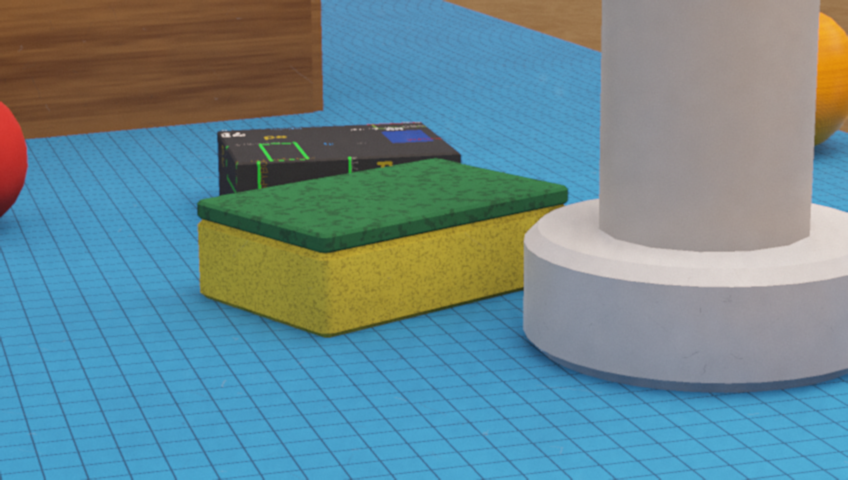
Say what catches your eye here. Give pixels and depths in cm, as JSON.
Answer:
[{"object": "sponge", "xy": [371, 244], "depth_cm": 56.5}]

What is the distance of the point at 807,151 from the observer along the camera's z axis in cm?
52.5

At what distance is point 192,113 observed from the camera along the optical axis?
92.8cm

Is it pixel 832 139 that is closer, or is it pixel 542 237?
pixel 542 237

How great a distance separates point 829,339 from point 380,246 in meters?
0.140

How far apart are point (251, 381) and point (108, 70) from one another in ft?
1.363

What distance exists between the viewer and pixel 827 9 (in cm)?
402.7

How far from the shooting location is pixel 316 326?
0.559 metres

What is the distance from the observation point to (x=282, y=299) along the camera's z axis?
0.570 meters

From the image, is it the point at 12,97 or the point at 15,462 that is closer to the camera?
the point at 15,462

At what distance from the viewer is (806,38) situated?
51.4cm

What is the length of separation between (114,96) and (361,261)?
37.8 centimetres

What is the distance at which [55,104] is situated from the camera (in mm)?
893

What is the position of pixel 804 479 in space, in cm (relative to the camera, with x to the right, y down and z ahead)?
(9.1, 5.7, 44.2)

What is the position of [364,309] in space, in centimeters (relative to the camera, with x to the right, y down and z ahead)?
(-1.8, 2.1, 56.5)

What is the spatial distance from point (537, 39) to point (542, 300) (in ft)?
2.382

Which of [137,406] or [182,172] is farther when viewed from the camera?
[182,172]

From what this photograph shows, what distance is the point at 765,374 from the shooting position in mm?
502
